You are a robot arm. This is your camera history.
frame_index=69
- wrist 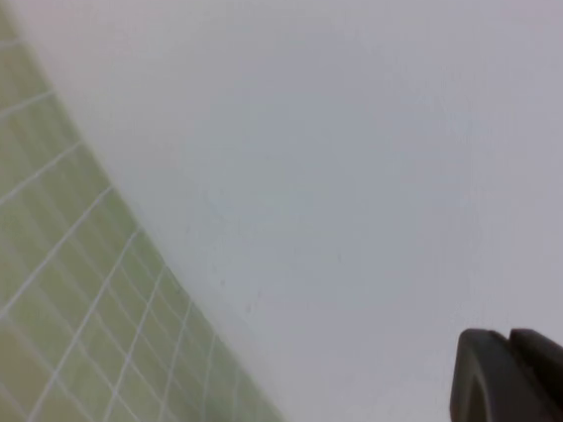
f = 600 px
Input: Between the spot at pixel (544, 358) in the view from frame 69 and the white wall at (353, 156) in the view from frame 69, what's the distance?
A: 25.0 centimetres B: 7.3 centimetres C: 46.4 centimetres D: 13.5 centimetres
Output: C
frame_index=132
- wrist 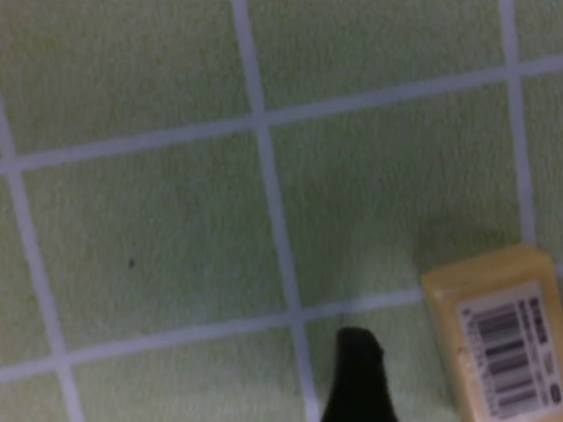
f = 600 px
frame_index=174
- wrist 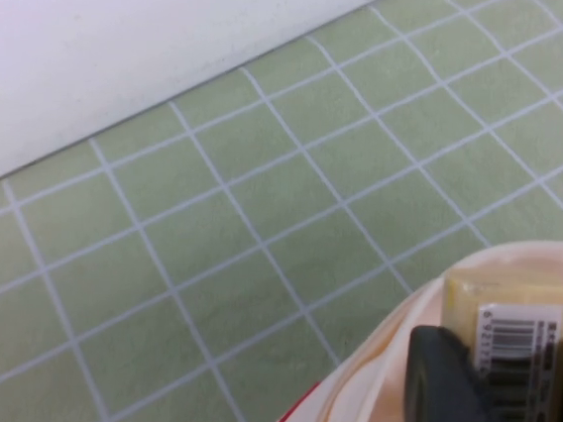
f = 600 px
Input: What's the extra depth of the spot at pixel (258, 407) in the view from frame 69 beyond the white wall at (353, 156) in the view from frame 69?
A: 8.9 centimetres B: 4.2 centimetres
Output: A
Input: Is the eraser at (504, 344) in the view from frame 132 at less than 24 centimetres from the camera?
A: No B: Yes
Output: B
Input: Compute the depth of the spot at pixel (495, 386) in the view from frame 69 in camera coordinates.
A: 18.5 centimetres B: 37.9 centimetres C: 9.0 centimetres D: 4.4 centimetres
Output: C
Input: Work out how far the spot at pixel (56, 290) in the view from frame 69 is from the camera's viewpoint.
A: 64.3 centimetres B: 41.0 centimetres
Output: B
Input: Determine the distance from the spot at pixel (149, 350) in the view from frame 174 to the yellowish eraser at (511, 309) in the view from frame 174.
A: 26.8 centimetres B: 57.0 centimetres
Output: A
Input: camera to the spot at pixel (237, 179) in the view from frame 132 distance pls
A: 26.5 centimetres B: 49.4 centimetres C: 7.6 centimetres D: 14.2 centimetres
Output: D
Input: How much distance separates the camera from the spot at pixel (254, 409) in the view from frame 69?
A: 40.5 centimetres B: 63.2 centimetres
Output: B
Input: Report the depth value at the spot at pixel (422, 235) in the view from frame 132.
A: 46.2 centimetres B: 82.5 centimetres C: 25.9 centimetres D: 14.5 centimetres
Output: D
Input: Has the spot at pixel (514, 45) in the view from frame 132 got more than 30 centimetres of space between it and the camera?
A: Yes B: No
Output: B
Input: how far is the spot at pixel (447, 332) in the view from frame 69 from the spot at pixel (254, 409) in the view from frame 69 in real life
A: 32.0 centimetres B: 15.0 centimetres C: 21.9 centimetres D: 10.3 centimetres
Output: C
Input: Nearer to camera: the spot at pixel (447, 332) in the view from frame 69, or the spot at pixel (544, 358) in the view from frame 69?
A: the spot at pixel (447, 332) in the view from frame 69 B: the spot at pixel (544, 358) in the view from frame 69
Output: B
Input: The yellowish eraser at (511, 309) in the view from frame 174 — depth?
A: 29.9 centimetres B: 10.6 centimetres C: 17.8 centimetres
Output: B
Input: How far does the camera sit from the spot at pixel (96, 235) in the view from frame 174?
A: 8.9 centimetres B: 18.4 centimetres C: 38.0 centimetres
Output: C
